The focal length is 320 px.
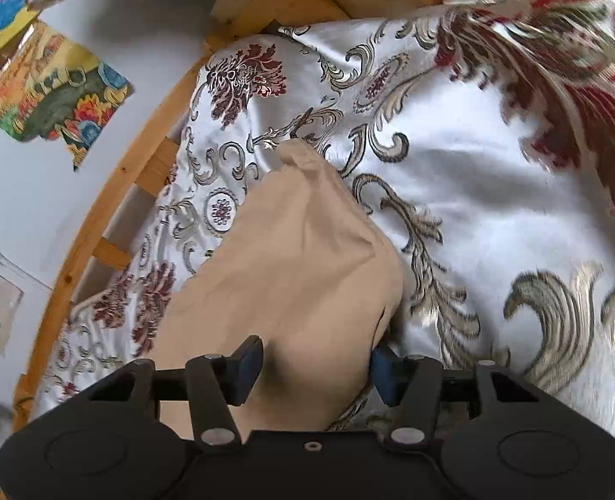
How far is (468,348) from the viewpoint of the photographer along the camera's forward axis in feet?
0.426

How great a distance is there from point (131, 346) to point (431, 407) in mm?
535

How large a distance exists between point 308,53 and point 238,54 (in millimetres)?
129

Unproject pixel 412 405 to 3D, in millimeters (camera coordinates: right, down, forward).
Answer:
(24, 36, 66)

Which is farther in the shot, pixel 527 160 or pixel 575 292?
pixel 527 160

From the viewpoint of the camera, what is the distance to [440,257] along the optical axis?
0.518ft

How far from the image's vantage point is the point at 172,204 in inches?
20.07

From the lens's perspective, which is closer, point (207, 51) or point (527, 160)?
point (527, 160)

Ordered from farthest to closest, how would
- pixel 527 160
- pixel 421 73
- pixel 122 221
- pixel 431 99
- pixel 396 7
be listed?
1. pixel 122 221
2. pixel 396 7
3. pixel 421 73
4. pixel 431 99
5. pixel 527 160

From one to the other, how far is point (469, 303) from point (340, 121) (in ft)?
0.678

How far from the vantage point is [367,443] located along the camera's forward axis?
0.054 m

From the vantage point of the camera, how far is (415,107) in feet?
0.545

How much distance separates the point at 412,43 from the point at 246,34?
1.495 feet

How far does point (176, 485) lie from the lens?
0.132 feet

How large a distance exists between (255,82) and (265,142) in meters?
0.123

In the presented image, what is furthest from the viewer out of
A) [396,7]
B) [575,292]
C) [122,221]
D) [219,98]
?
[122,221]

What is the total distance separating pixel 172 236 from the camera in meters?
0.471

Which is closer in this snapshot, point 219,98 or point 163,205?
point 219,98

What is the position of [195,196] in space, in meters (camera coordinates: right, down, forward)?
(-0.172, -0.084, 0.474)

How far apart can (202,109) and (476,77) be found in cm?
47.1

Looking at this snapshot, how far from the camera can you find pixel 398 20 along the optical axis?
239mm

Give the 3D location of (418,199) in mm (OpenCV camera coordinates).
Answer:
(63, -29, 175)

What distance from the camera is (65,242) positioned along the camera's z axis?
2.045 feet
